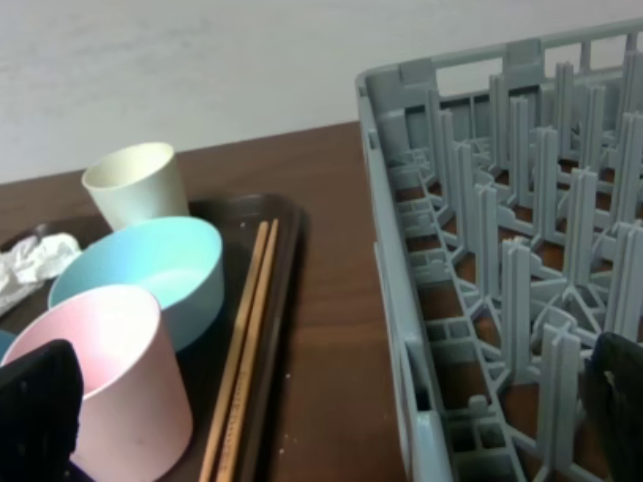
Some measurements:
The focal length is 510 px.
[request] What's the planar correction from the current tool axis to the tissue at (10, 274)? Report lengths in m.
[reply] The in-plane displacement from the gripper axis to the tissue at (10, 274) amounts to 0.259 metres left and 0.161 metres down.
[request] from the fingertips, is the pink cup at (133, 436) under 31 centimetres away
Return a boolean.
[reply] true
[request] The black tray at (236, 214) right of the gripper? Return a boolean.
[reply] false
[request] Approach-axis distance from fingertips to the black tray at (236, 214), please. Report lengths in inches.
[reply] In the pointing direction, the distance still to close between the jaws and the black tray at (236, 214) is 13.9 inches.
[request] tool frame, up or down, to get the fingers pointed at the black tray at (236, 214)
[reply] In the gripper's own frame, pointing straight at the black tray at (236, 214) requires the gripper to move down.
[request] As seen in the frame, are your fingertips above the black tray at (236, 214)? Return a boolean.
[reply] False.
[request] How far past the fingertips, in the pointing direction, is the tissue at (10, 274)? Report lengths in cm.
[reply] The remaining forward travel before the fingers are even with the tissue at (10, 274) is 27.9 centimetres.
